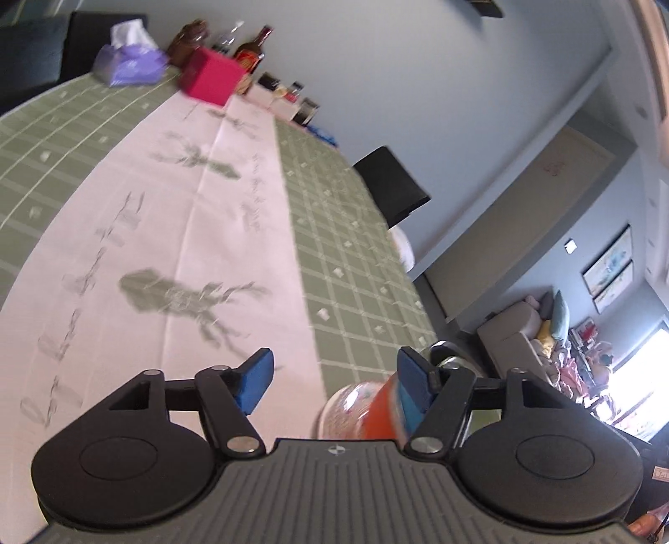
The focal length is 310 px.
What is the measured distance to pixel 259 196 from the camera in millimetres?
478

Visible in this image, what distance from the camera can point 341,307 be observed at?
16.35 inches

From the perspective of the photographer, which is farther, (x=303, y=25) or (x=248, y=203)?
(x=303, y=25)

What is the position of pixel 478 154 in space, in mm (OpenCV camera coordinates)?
(703, -616, 1337)

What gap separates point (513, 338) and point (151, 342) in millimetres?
2726

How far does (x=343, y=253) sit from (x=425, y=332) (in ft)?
0.646

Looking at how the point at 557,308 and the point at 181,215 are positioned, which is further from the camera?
the point at 557,308

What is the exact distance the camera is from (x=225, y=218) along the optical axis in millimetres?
383

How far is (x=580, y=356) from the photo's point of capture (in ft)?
10.332

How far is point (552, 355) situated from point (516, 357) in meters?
0.897

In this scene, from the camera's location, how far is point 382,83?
103.7 cm

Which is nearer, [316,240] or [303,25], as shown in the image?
[316,240]

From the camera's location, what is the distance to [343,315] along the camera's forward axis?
0.402 metres

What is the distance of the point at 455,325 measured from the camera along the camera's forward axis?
265.1 centimetres

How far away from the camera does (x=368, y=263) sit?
1.838ft

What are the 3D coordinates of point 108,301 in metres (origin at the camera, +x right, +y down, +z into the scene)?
(-0.184, 0.017, 0.203)

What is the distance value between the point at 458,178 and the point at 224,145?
4.065 feet

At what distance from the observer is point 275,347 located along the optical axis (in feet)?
0.963

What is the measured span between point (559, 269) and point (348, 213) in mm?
2590

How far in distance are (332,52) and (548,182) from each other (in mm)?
2284

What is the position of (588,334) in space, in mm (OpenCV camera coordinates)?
(3633, 784, 3340)

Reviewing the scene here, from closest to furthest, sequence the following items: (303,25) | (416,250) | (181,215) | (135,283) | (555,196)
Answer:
1. (135,283)
2. (181,215)
3. (303,25)
4. (416,250)
5. (555,196)

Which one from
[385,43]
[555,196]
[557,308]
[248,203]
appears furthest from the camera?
[557,308]
